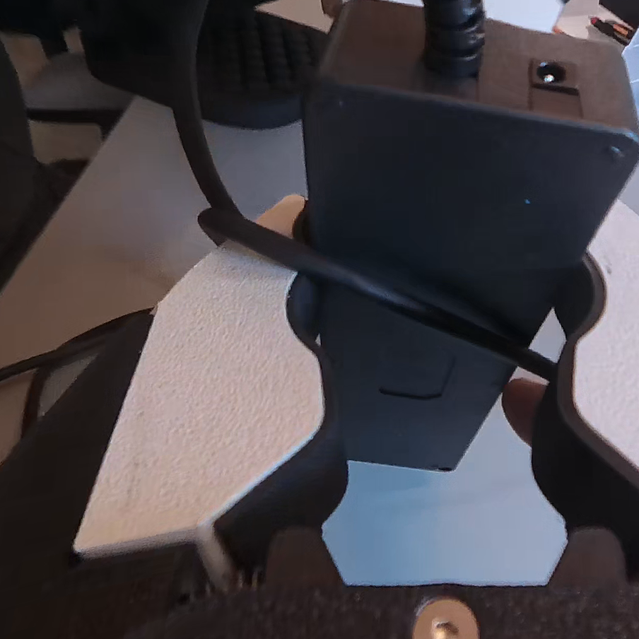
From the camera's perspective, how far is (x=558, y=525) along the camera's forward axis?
0.21 metres

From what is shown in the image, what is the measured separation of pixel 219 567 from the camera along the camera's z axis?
0.07m

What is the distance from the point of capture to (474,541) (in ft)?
0.70

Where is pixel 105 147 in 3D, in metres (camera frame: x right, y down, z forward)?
(-0.123, -0.109, 0.373)

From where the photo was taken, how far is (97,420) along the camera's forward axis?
84 millimetres

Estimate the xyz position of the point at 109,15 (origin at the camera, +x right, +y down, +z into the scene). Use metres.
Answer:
(-0.126, -0.194, 0.370)

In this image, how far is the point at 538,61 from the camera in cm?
7.0

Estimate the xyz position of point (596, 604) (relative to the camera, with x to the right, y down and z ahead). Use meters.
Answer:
(0.026, 0.025, 0.051)

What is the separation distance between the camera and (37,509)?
2.98 inches

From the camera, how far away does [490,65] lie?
0.07 m

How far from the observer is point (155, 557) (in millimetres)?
69

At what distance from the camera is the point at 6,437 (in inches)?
10.19
